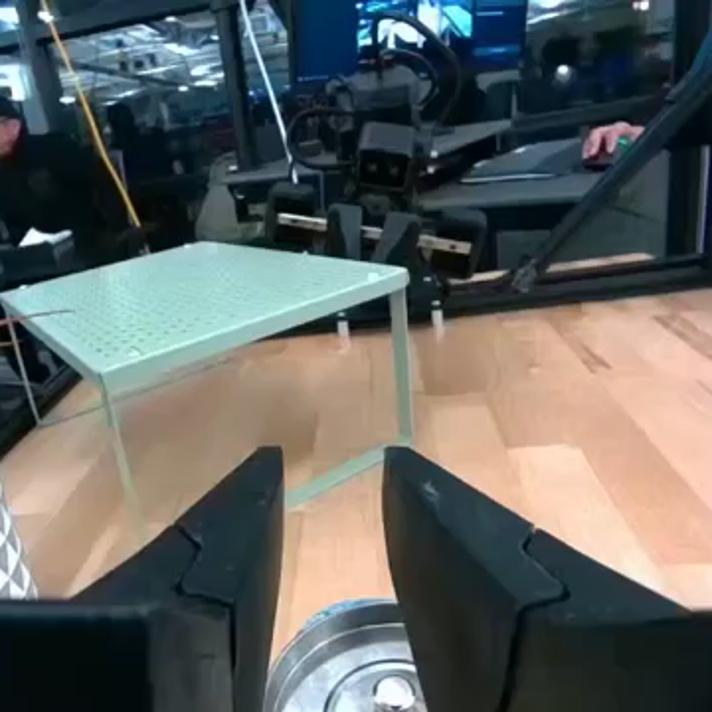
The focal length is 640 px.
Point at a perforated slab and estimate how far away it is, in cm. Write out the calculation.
Position in the image: (178, 305)
Edges: (48, 345), (368, 263)
Span in the image = √((368 − 48)² + (345 − 263)²) = 330 px
True span ≈ 22.7 cm
Distance = focal length × true span / span in the image = 640 × 22.7 / 330 = 44.0 cm
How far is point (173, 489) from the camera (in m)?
0.480
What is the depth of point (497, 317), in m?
0.711
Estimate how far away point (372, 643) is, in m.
0.279
